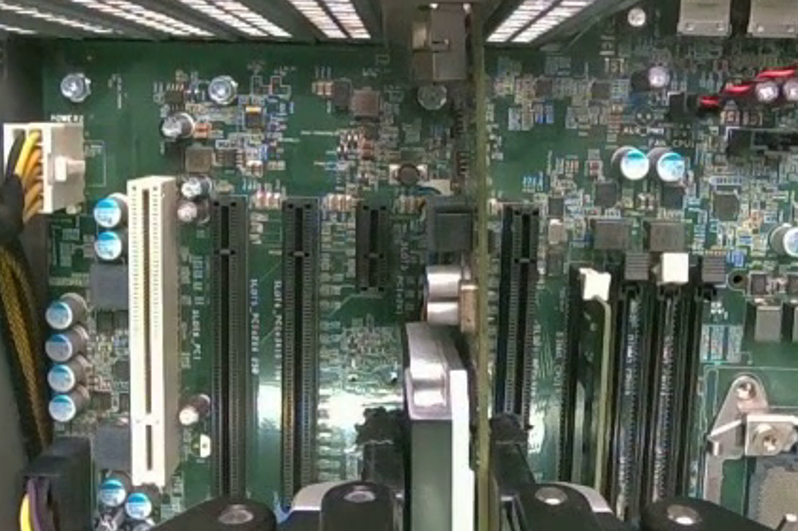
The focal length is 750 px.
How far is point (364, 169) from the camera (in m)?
0.211
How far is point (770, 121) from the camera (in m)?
0.206
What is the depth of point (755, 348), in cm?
21.3
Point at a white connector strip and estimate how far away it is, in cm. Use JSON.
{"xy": [146, 325], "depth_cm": 20.5}
